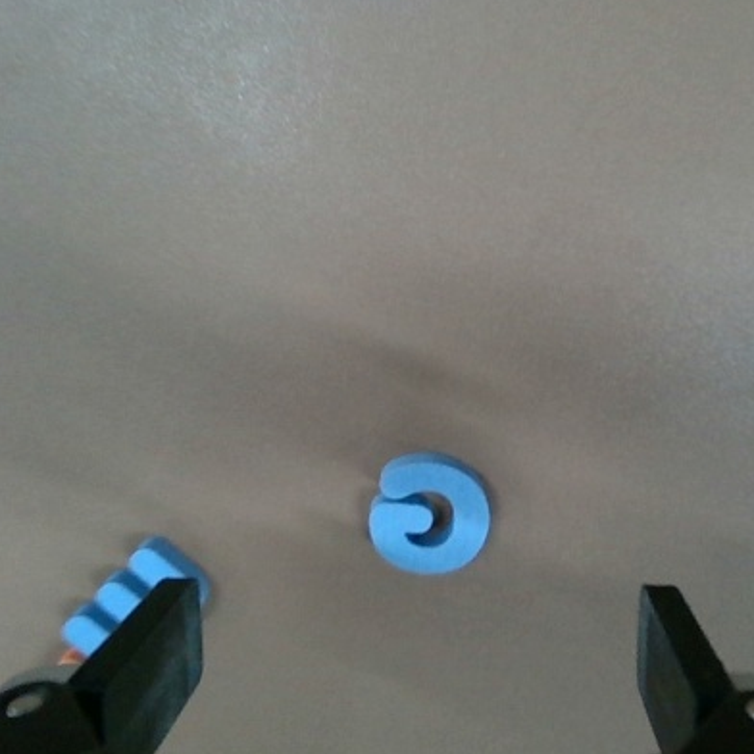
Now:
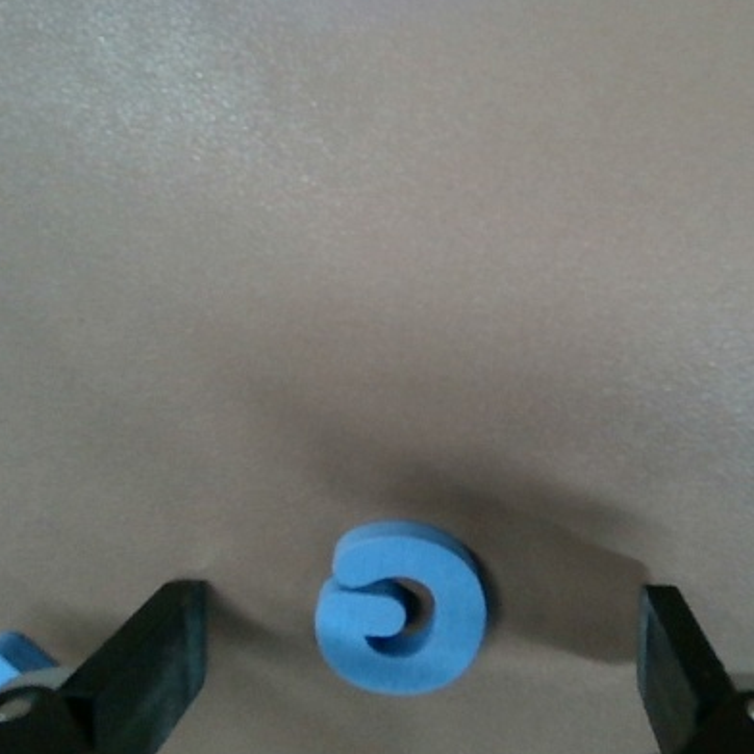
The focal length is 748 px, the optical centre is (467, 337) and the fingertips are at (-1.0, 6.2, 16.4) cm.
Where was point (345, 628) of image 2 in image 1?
[390, 528]
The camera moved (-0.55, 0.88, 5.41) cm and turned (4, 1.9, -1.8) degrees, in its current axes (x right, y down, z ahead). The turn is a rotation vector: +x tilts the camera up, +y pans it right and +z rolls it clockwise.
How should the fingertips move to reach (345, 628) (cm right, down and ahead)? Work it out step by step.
Same point in image 1: (390, 528)
Lens distortion: small
Without the rotation = (390, 528) rotated by (-4, -1.9, 1.8) degrees = (356, 583)
Parallax in y = 583 - 628 = -45 px
Pixels from centre = 583 - 337 = 246 px
Depth = (focal length * move down - pixels from centre * move ahead) / parallax = (748 * 0.88 - 246 * 5.41) / (-45) = (658.24 - 1330.86) / (-45) = -672.62 / (-45) = 14.9 cm
Right of the camera = (x - centre x) * depth / focal length = (345 - 467) * 14.9 / 748 = -2.4 cm
Down from the camera = (y - centre y) * depth / focal length = (628 - 337) * 14.9 / 748 = 5.8 cm
From the fingertips = (right, down, depth) - fingertips = (-2.4, 5.8, 14.9) - (-1.0, 6.2, 16.4) = (-1.4, -0.4, -1.5) cm
Would closing now pinch that exact spot? yes
